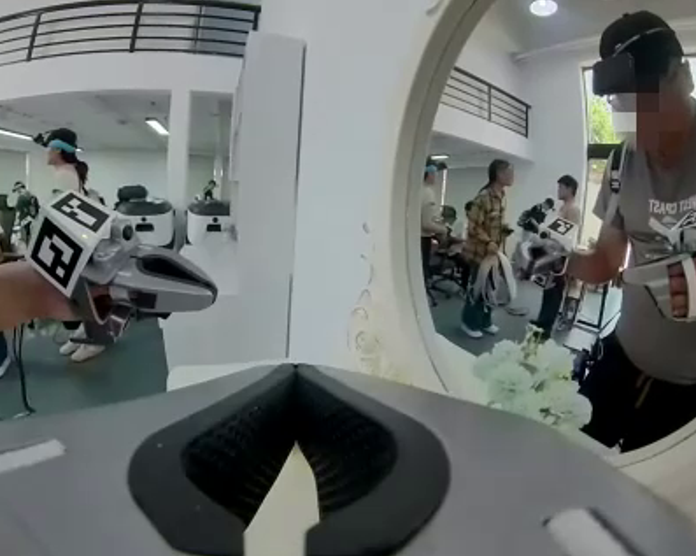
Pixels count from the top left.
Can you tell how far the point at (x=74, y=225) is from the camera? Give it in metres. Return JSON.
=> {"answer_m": 0.150}
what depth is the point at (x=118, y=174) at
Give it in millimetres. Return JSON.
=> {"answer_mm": 3487}
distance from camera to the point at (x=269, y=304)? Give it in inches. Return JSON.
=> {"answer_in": 48.6}
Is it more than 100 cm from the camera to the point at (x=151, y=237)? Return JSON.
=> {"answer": true}
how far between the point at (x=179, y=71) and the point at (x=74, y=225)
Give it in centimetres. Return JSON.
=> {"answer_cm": 352.8}
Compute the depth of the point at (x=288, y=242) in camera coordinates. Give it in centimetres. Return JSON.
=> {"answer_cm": 116.7}
